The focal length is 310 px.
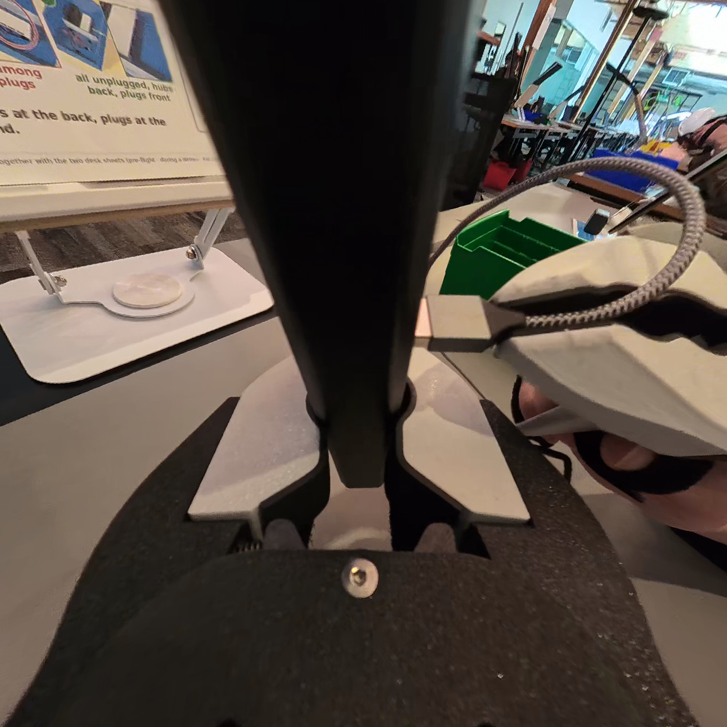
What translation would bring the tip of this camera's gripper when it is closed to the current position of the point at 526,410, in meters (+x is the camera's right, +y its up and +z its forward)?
(0.087, -0.033, 0.018)

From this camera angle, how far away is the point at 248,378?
284 millimetres

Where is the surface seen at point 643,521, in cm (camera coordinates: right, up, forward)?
(24.0, -13.6, 26.2)

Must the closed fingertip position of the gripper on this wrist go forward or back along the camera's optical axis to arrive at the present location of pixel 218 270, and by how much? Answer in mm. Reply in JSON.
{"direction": "forward", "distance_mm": 243}

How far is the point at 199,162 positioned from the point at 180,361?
16.3 cm

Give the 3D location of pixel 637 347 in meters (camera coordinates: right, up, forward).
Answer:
(0.060, 0.003, 0.067)

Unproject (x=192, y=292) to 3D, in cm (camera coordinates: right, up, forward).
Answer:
(-19.1, 7.9, 34.1)

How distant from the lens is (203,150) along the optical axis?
0.725 ft

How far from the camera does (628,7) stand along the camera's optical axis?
427.7 centimetres

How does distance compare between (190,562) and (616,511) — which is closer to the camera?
(190,562)

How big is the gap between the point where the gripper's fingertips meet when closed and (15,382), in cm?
28.5

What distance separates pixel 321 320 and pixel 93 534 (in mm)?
228

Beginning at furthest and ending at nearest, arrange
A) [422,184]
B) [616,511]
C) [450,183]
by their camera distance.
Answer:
[450,183] → [616,511] → [422,184]

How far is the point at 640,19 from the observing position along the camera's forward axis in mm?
4221

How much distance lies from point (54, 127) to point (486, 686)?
0.283 meters

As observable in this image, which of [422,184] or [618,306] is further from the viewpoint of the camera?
[618,306]

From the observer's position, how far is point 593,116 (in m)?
3.840

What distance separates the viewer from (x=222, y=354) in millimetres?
298

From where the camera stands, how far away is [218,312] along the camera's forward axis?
333mm

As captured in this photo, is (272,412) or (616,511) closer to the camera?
(272,412)

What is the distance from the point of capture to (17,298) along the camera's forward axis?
11.36 inches

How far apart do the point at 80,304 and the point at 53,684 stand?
365 millimetres

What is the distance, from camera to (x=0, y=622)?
150 mm

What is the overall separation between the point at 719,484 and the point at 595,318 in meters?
0.088

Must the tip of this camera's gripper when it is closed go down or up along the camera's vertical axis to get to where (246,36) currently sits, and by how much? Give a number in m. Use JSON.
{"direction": "up", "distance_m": 0.019}

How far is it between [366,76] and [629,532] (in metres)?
0.355

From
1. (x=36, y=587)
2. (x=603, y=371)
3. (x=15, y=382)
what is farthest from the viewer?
(x=15, y=382)
